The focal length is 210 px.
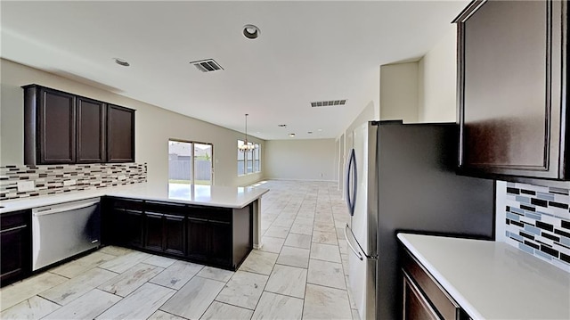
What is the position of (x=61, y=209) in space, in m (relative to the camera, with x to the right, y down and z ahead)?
(-2.80, 0.63, 2.58)

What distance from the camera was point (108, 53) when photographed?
7.48ft

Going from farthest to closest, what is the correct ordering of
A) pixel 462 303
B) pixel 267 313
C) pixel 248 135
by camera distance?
pixel 248 135
pixel 267 313
pixel 462 303

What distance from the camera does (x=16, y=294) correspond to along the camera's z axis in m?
2.06

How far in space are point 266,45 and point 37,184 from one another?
3576mm

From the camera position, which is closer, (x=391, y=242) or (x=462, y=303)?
(x=462, y=303)

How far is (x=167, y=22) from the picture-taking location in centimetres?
176

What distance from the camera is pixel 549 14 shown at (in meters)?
0.84

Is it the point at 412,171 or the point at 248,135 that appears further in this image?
the point at 248,135

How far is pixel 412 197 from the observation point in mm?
1521

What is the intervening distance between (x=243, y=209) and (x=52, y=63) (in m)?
3.02

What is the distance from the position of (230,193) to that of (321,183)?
8.34m

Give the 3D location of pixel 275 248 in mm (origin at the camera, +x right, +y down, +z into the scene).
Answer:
(-145, 1371, 3199)

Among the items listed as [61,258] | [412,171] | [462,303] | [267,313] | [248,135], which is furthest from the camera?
[248,135]

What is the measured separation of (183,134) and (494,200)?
6.01 metres

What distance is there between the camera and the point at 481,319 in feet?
2.44

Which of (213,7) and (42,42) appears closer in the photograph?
(213,7)

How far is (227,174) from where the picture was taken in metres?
8.09

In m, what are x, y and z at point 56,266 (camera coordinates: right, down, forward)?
(-2.85, 1.32, 2.57)

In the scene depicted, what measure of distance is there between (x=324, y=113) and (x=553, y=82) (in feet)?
15.0

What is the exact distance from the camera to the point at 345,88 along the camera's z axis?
3410mm

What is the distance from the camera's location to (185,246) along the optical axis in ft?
8.93

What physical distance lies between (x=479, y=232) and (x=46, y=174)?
4.93 m
